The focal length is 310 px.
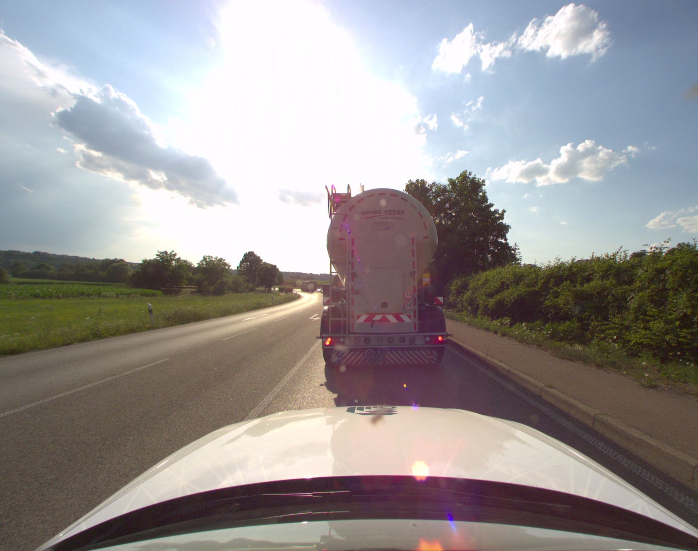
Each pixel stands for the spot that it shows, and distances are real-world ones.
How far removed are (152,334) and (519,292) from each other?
42.8 ft

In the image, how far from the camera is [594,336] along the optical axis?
5.69m

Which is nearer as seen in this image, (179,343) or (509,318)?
(179,343)

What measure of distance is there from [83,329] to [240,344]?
6.41 m

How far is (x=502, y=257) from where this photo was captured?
24384mm

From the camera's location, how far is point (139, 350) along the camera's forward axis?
27.7 feet

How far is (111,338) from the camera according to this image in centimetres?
1066

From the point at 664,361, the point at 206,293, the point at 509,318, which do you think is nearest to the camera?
the point at 664,361

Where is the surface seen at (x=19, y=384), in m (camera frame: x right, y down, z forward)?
(-5.44, 1.79, 5.33)

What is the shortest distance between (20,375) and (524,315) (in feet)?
41.2

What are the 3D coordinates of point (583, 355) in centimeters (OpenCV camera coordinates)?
(461, 155, 566)

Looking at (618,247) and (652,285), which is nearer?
(652,285)

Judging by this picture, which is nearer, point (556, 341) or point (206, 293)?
point (556, 341)

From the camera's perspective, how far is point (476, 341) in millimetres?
8278

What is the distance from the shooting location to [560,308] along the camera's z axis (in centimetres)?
815

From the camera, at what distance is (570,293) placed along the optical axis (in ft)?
24.6

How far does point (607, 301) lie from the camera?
21.8 feet

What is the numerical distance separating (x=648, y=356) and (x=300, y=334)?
9388 millimetres

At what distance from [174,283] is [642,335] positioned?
264 feet

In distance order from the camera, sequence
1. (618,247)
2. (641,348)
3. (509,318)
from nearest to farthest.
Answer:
(641,348) → (618,247) → (509,318)

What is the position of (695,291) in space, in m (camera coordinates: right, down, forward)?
(6.10, 0.27, 5.00)

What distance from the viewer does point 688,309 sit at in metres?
4.73

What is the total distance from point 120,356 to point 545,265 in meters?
12.8
